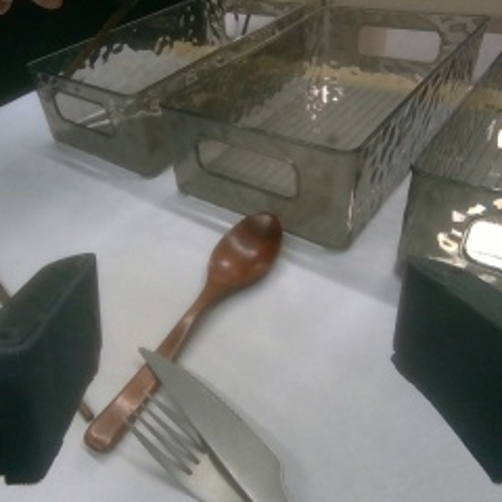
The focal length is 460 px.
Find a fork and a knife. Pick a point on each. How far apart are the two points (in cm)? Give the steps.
Fork: at (178, 448), depth ≈ 21.6 cm
Knife: at (252, 463), depth ≈ 20.0 cm
Gap across the image ≈ 3.3 cm
Depth gap = 21.6 - 20.0 = 1.6 cm
Total distance = √(gap across the image² + depth gap²) = √(3.3² + 1.6²) = 3.7 cm
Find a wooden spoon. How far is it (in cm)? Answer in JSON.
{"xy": [245, 254], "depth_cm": 28.8}
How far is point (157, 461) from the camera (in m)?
0.212
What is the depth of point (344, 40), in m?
0.470
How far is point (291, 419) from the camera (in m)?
0.223
